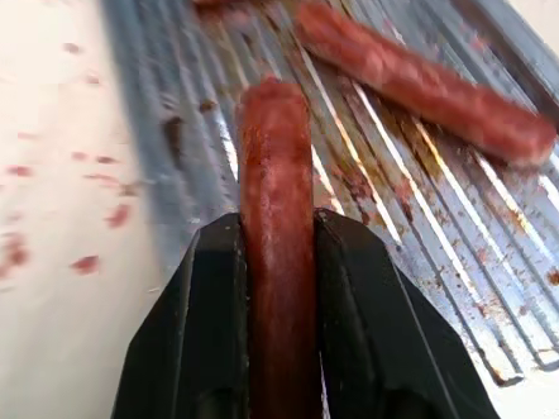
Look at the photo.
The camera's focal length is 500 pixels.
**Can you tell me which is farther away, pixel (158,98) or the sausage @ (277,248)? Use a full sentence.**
Of the two, pixel (158,98) and the sausage @ (277,248), the farther is pixel (158,98).

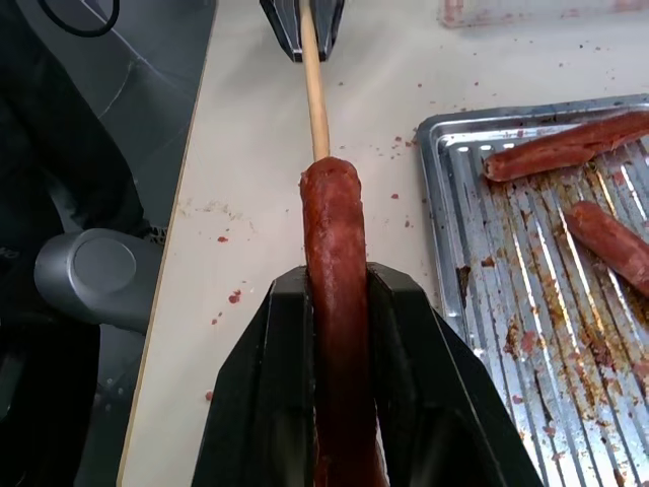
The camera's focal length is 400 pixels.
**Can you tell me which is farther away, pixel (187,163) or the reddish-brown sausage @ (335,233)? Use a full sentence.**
Of the two, pixel (187,163) and the reddish-brown sausage @ (335,233), the farther is pixel (187,163).

